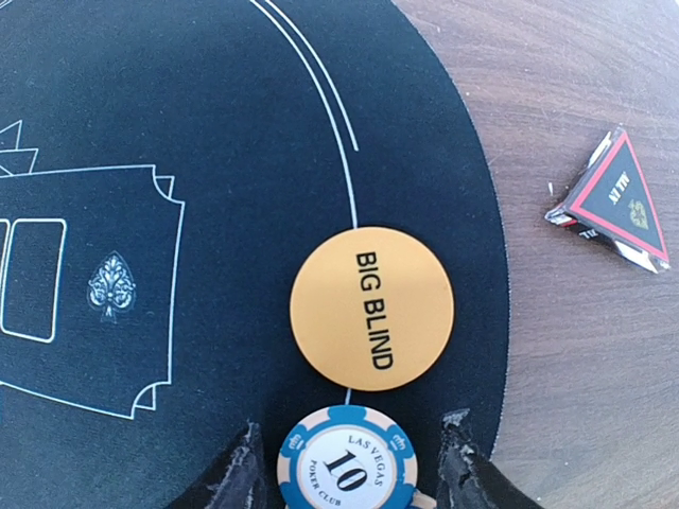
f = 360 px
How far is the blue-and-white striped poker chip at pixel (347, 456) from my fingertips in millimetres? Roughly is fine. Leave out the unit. 7
